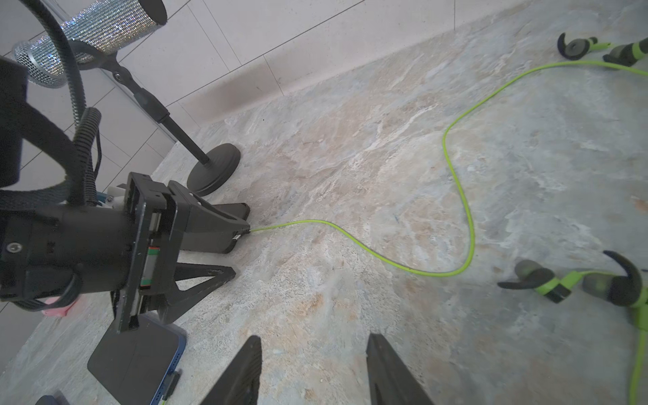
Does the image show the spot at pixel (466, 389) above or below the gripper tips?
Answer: Below.
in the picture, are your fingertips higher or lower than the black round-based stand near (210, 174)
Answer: Lower.
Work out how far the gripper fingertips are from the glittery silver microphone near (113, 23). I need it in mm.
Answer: Roughly 356 mm.
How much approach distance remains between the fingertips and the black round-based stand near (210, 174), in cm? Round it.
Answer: Roughly 32 cm.
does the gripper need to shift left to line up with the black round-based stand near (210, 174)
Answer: Yes.
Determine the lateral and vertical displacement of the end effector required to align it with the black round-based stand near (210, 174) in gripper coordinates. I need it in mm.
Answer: 186 mm to the left; 32 mm down.
